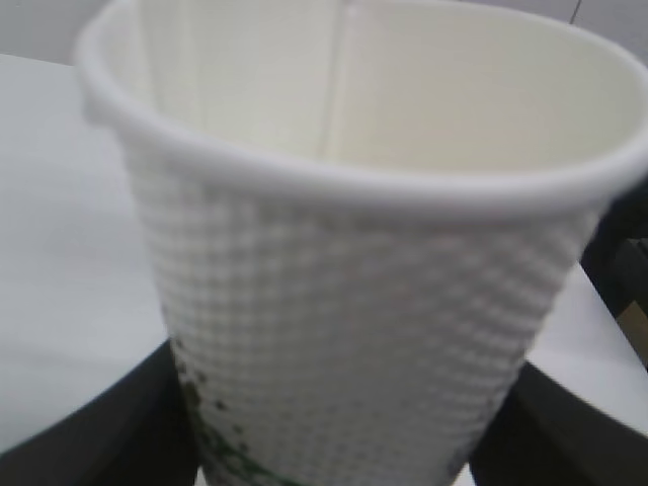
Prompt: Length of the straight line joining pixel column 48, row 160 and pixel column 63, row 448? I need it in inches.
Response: 15 inches

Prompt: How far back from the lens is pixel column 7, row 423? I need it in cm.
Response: 20 centimetres

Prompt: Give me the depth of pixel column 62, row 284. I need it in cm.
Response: 28 centimetres

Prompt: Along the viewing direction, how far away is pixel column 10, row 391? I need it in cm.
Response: 22 centimetres

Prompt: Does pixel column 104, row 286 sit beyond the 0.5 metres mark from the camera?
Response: No

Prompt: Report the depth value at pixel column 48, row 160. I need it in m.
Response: 0.38 metres

